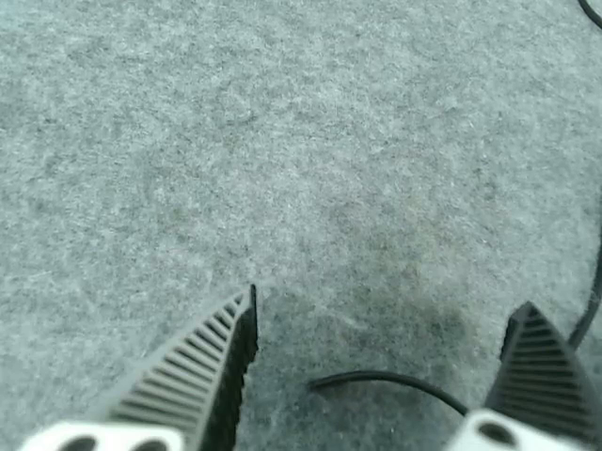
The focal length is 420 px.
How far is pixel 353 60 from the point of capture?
21.8 centimetres

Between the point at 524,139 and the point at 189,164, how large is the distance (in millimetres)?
175

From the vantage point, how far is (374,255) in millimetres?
181

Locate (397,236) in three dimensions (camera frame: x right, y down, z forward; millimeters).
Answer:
(43, 4, 187)

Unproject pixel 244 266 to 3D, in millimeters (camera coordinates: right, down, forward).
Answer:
(-22, 15, 166)

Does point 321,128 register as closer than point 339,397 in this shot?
No

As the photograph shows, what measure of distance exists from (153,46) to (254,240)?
0.334 feet

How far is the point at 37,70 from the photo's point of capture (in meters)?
0.175

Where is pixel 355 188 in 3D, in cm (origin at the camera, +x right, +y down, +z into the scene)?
(2.5, -1.7, 19.0)

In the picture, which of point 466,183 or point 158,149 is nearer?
point 158,149

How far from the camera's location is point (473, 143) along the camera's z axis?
21.8cm

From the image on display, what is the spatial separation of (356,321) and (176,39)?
150mm

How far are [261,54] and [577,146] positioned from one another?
0.180 m

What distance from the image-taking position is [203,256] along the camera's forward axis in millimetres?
164

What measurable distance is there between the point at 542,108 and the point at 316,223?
0.158 m

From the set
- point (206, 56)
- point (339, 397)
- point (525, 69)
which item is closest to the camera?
point (339, 397)

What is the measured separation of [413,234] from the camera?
189 millimetres

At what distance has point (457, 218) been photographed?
0.649 feet

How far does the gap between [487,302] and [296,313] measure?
8.6cm

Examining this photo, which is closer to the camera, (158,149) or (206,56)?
(158,149)

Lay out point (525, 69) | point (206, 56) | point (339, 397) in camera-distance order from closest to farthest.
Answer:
point (339, 397)
point (206, 56)
point (525, 69)

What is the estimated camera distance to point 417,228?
0.190 m

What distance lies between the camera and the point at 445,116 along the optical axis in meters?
0.219
